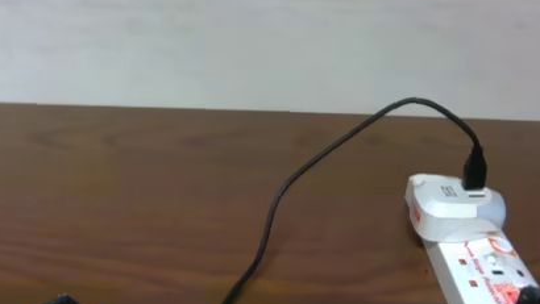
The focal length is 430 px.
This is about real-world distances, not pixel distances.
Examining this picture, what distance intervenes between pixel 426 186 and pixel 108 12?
470 millimetres

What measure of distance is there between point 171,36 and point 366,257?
0.405 metres

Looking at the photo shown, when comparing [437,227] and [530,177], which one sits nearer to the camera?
[437,227]

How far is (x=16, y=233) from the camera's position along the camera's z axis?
0.388 meters

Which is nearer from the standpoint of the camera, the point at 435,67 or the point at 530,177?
the point at 530,177

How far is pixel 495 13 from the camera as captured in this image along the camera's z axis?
1.798ft

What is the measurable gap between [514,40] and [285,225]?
1.355ft

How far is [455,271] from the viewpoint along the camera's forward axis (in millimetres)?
306

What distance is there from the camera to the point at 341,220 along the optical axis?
0.400 metres

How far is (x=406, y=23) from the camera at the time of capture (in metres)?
0.563

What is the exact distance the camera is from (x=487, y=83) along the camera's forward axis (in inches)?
23.25

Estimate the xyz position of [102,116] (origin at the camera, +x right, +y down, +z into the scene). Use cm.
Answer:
(-23.7, -4.9, 61.9)

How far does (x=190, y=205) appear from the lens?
1.387ft

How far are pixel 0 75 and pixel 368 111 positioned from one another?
0.538 meters

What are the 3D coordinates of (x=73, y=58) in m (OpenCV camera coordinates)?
(-0.277, -0.131, 0.621)

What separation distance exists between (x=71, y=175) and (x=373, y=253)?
1.094 ft

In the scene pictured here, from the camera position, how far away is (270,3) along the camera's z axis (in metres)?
0.566

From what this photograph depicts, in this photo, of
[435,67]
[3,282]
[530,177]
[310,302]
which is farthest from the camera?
[435,67]

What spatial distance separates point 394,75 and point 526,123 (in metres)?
0.202

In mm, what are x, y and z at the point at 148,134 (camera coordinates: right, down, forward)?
(-158, -21, 566)

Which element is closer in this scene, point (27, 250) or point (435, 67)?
point (27, 250)

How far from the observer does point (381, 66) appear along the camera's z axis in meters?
0.592

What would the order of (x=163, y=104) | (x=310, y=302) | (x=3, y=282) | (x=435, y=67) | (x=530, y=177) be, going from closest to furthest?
(x=310, y=302)
(x=3, y=282)
(x=530, y=177)
(x=435, y=67)
(x=163, y=104)
